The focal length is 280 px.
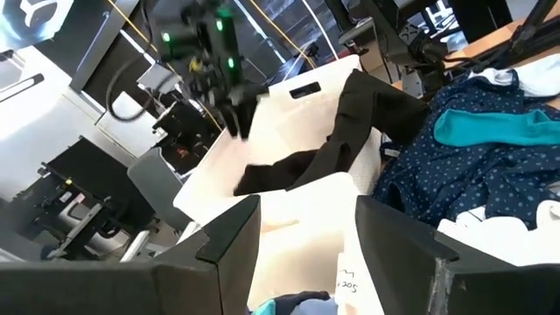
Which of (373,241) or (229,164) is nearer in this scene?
(373,241)

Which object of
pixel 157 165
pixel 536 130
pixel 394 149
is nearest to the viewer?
pixel 536 130

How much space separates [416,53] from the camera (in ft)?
2.007

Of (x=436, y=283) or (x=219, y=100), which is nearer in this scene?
(x=436, y=283)

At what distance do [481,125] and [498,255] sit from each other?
0.258m

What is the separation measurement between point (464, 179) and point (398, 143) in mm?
171

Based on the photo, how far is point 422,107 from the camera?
1.917 feet

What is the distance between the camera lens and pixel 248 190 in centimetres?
64.8

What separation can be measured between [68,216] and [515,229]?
3936mm

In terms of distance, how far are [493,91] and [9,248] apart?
406.2 centimetres

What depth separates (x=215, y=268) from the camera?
0.185ft

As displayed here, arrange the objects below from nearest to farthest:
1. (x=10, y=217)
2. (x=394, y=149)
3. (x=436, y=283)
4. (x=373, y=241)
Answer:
(x=436, y=283)
(x=373, y=241)
(x=394, y=149)
(x=10, y=217)

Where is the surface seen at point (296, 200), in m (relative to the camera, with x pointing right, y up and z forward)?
(0.018, -0.054, 0.384)

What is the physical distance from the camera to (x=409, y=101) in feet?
1.893

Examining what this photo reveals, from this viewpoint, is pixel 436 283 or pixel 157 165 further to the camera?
pixel 157 165

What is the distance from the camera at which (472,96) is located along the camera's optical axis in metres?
0.569

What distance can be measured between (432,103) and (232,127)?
425mm

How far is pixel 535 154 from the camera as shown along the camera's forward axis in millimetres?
418

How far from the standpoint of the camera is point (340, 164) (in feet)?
1.321

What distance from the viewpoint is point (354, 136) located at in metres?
0.445

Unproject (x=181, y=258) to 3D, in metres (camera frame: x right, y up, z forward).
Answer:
(-0.022, -0.021, 0.061)

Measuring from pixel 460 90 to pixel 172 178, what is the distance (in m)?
1.345

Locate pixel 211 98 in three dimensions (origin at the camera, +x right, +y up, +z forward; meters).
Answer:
(-0.120, 0.104, 0.476)
